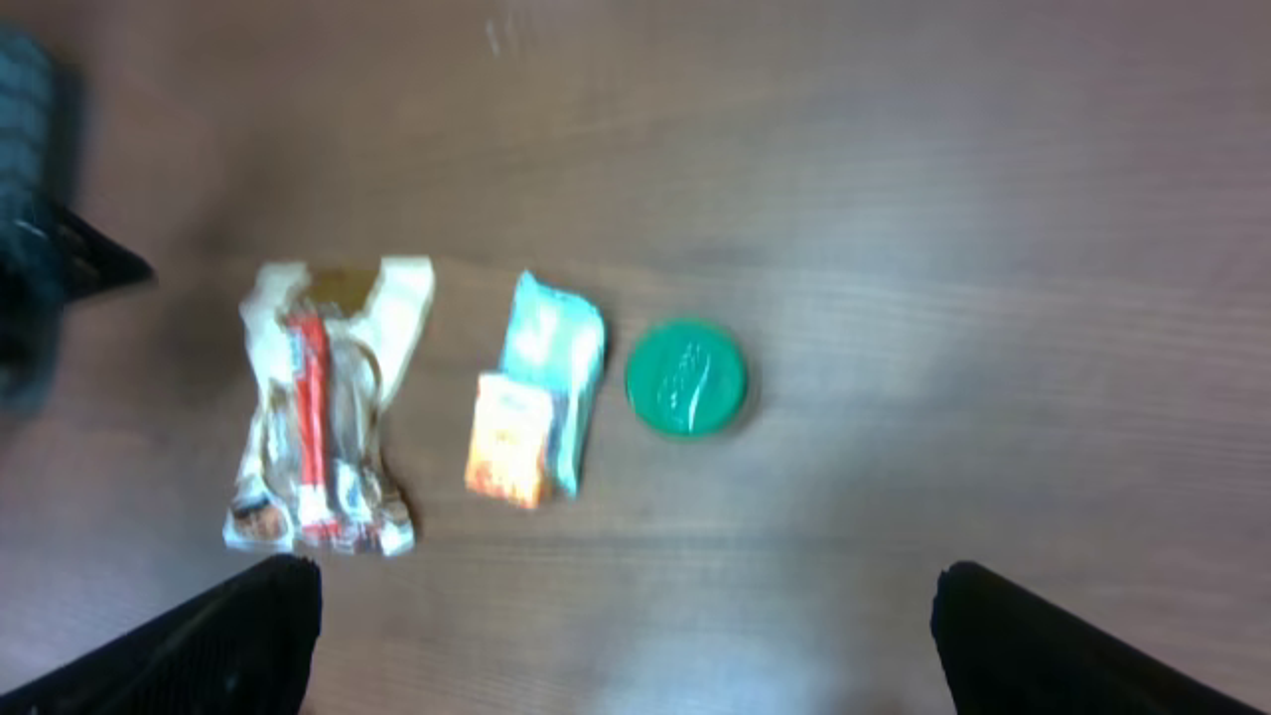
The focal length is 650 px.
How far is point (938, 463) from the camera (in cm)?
37.4
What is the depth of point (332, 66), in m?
0.519
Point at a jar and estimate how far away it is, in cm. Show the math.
Position in the image: (686, 378)
Opposite edges: (626, 377), (747, 377)
Apparent size = 747 - 626 = 121 px
True size: about 6.4 cm
Distance from the camera = focal length * true size / apparent size = 650 * 6.4 / 121 = 34.4 cm
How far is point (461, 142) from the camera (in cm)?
48.0
